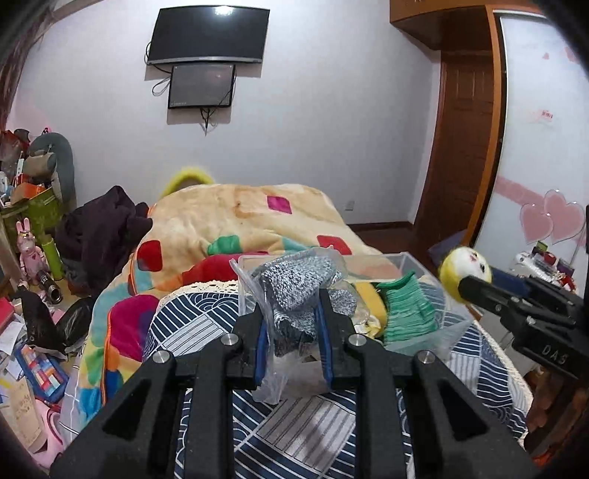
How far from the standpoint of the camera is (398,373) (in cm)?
6.2

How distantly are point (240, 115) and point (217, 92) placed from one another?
8.92 inches

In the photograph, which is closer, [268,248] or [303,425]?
[303,425]

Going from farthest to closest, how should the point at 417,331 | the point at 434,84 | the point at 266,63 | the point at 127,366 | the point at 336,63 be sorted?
the point at 434,84 → the point at 336,63 → the point at 266,63 → the point at 127,366 → the point at 417,331

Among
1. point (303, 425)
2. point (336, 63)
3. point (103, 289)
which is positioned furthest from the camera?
point (336, 63)

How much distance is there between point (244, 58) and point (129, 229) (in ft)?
3.909

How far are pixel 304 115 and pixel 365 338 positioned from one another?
5.280ft

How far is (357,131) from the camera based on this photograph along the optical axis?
1.612 meters

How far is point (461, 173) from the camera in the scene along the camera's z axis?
1569mm

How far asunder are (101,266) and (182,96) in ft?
3.524

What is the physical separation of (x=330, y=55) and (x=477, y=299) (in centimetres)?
177.2

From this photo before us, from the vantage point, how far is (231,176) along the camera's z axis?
1452 millimetres

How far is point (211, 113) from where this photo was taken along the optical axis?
1.199 m

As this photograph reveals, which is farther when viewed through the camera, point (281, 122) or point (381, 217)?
point (381, 217)

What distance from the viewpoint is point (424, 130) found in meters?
1.825

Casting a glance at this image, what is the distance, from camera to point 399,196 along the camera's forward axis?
6.862ft

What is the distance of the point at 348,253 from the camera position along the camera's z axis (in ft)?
2.009

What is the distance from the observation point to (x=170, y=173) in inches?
50.35

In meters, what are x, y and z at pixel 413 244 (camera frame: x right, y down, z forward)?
(1.148, 0.049, 2.007)

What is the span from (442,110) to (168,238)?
241.7 cm

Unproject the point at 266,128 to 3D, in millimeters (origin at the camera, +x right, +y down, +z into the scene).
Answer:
(-184, -734, 1377)

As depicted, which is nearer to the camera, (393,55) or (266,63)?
(266,63)

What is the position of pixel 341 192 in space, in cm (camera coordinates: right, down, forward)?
(38.8, -38.6, 182.8)
